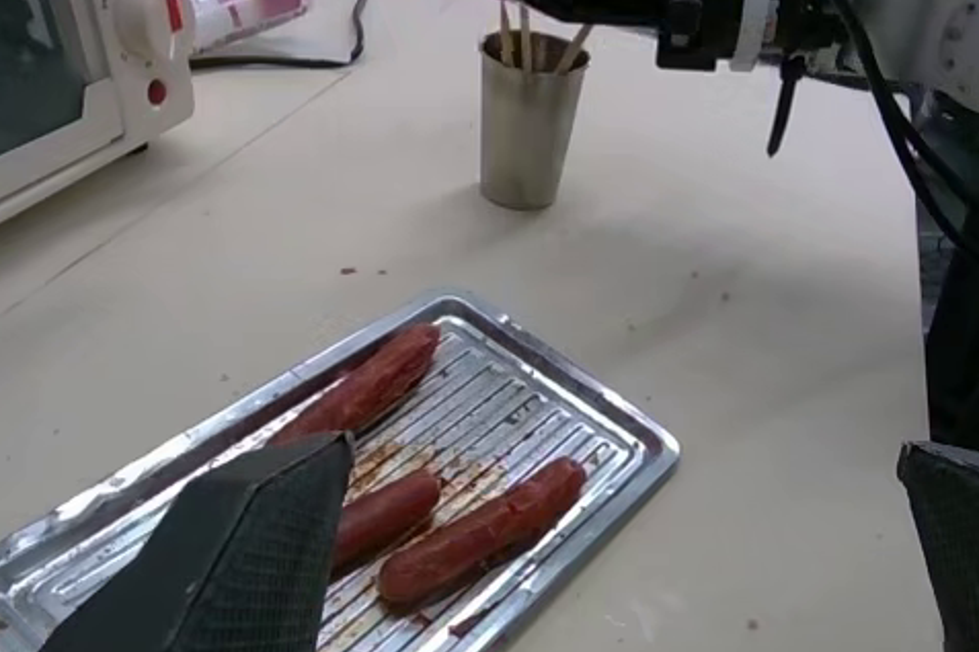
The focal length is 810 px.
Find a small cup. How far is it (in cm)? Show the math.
Pixel: (528, 109)
Edge pixels: (534, 31), (534, 208)
Apparent span = 208 - 31 = 177 px
Real span: about 9.6 cm
Distance = focal length * real span / apparent span = 810 * 9.6 / 177 = 43.9 cm
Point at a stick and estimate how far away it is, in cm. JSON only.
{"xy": [579, 42], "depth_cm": 41.7}
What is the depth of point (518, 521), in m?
0.285
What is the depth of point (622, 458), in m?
0.329
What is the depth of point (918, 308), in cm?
45.2
